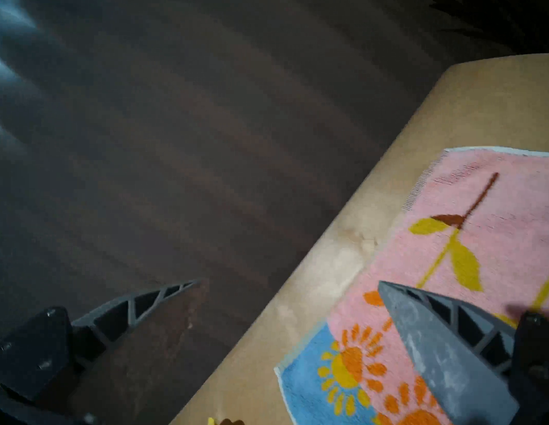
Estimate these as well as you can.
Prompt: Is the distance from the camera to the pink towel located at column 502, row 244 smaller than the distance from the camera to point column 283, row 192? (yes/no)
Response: Yes

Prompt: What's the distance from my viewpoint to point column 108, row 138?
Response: 88.3 centimetres

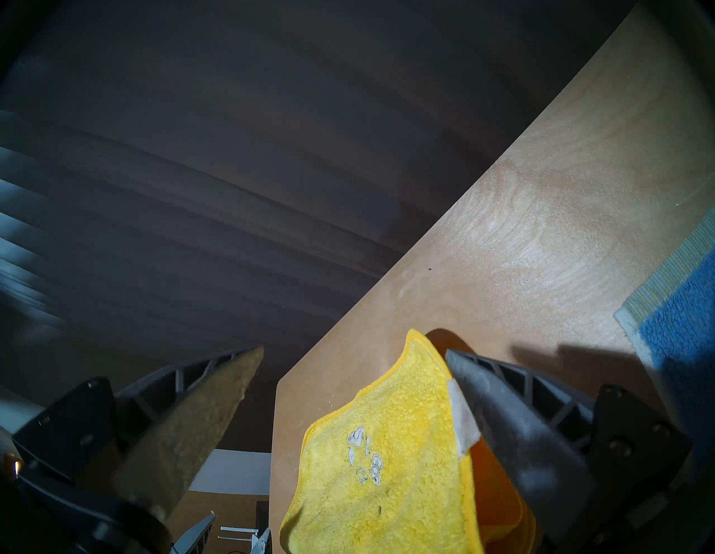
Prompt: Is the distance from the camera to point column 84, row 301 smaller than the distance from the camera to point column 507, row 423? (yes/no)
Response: No

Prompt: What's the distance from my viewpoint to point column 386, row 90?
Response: 65.3 centimetres

